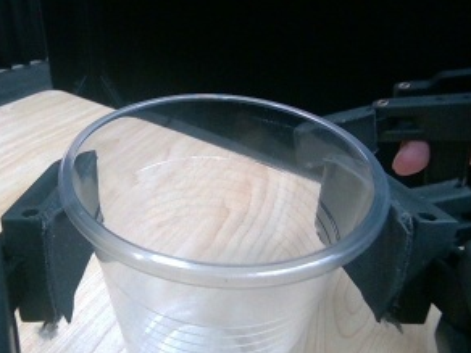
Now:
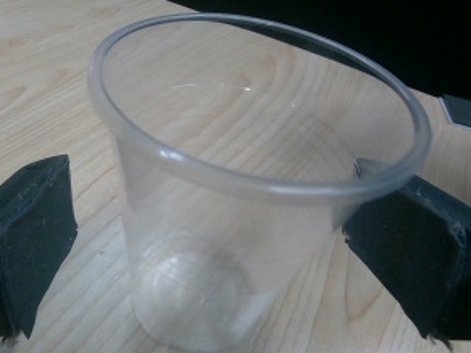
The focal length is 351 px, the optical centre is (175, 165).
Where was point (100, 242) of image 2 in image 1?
out of view
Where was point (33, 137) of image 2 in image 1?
hidden
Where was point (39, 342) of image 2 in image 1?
out of view
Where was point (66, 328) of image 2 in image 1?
out of view
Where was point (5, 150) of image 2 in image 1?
hidden
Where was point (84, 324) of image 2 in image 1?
out of view
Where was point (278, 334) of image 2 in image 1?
out of view
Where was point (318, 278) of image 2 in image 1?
out of view
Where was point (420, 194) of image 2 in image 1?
on the gripper
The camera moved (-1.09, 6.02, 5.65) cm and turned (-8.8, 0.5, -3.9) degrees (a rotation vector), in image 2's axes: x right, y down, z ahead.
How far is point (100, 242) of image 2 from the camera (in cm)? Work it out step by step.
In image 1: out of view, so can't triangulate
Estimated depth ~ 15.0 cm
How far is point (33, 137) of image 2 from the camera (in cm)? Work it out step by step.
In image 1: hidden, so can't triangulate
Estimated depth ~ 19.4 cm
